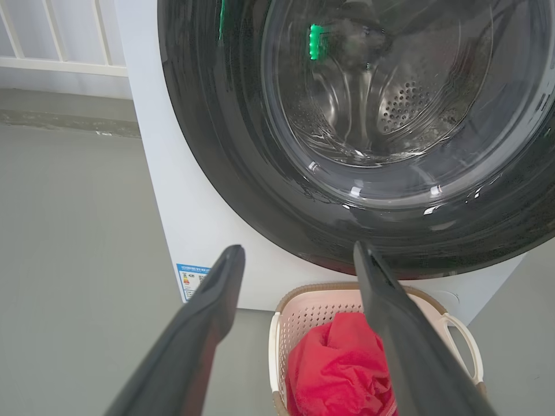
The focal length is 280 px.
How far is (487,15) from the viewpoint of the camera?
0.805 ft

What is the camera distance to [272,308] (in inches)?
21.75

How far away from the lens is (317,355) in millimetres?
378

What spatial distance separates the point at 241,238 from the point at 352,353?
222 millimetres

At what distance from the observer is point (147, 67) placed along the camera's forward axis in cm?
30.2

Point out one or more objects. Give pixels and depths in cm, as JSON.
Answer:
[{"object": "door", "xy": [215, 145], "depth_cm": 31.6}, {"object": "white railing", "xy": [25, 58], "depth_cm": 103.9}]

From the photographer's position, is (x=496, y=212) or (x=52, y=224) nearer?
(x=496, y=212)

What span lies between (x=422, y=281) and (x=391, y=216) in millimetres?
186

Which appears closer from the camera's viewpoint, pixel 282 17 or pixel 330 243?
pixel 282 17

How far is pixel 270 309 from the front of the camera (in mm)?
555

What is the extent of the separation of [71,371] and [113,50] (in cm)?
98.4

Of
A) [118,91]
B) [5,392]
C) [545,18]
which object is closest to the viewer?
[545,18]

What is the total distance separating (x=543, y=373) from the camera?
45.7cm

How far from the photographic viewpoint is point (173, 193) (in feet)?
1.314

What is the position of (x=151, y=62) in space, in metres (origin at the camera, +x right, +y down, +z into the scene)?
(-0.130, -0.150, 0.298)

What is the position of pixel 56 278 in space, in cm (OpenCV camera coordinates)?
(-45.2, 14.5, 61.8)

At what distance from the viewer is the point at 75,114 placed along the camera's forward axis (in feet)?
3.398

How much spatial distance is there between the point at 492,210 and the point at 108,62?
4.037ft
